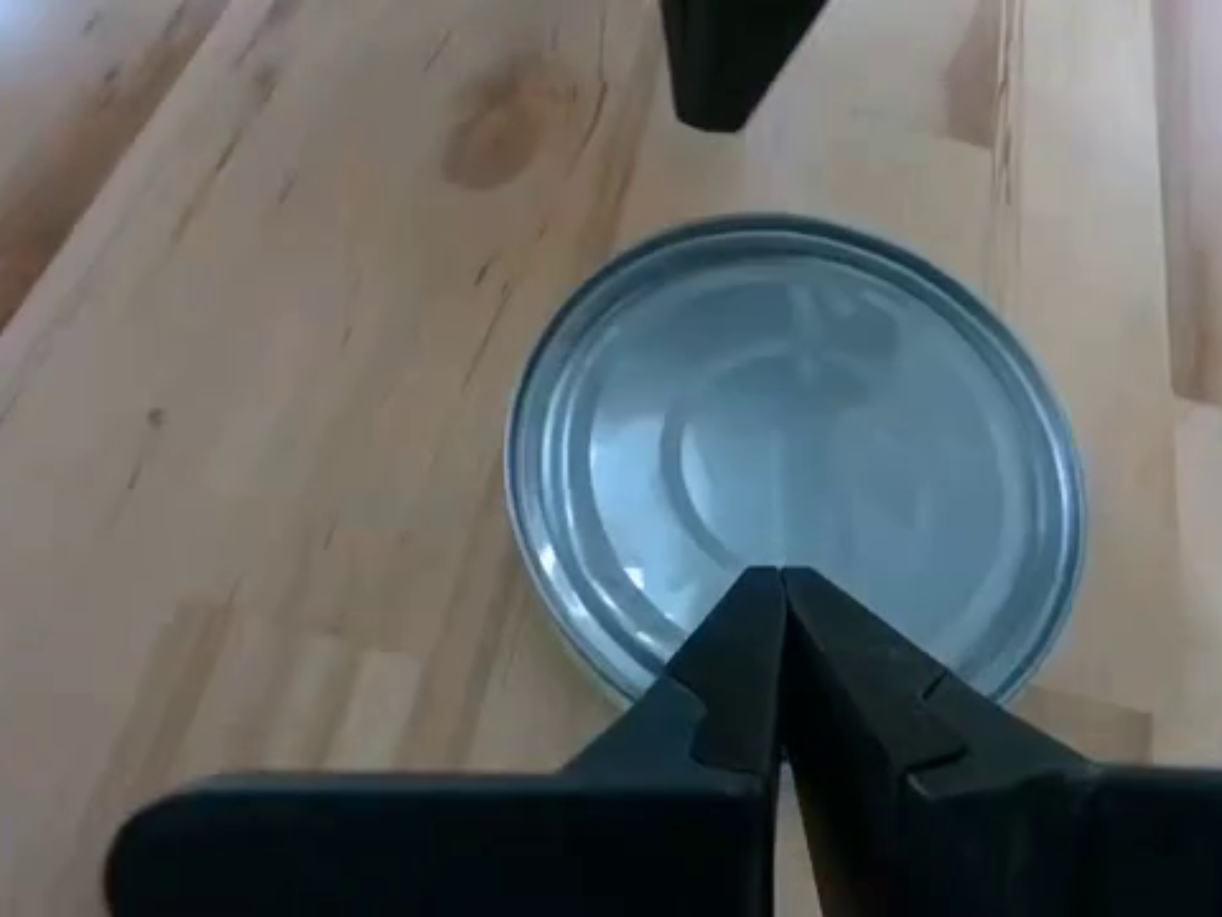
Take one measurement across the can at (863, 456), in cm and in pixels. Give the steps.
Physical size ≈ 8.7 cm
Edge pixels: (505, 454), (1075, 458)
Apparent size = √((1075 − 505)² + (458 − 454)²) = 570 px
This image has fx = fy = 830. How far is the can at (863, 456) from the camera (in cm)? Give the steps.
Distance from the camera = focal length × physical size / apparent size = 830 × 8.7 / 570 = 12.7 cm
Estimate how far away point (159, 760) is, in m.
0.12
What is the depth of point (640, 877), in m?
0.04
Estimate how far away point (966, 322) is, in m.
0.13
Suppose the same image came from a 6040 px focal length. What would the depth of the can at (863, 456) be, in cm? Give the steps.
Distance from the camera = focal length × physical size / apparent size = 6040 × 8.7 / 570 = 92.2 cm
